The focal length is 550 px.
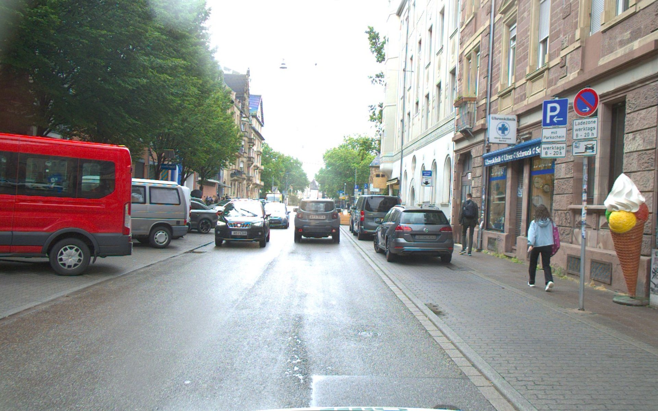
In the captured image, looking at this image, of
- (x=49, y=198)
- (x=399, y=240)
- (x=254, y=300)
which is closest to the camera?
(x=254, y=300)

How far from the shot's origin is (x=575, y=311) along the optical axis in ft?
26.9

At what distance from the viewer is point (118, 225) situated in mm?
10798

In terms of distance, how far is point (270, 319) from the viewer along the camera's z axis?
7.21 meters

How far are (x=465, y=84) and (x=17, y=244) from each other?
17343 millimetres

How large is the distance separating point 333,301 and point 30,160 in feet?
19.3

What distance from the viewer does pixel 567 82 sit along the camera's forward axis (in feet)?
41.7

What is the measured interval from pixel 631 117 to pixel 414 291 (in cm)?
506

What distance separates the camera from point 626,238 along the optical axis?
29.5 ft

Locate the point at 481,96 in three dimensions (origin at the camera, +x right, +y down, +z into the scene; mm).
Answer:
(5281, -3631, 19879)

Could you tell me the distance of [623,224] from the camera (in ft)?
29.2

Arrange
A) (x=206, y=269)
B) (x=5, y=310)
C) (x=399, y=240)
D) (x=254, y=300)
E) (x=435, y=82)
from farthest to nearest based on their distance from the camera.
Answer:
(x=435, y=82), (x=399, y=240), (x=206, y=269), (x=254, y=300), (x=5, y=310)

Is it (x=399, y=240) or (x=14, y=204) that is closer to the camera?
(x=14, y=204)

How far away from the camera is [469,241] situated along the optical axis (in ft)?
57.4

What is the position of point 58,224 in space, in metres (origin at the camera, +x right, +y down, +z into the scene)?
(-5.12, 0.40, 10.25)

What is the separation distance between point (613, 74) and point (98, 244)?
1053 centimetres

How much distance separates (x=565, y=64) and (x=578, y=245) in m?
4.14

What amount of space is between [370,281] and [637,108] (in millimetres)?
5860

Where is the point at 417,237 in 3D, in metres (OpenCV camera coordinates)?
(2.13, 0.86, 14.20)

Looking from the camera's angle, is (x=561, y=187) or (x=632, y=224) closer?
(x=632, y=224)

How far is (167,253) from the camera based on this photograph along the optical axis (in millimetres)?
15482

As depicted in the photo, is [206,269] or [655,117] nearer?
[655,117]

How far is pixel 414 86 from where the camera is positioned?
116ft
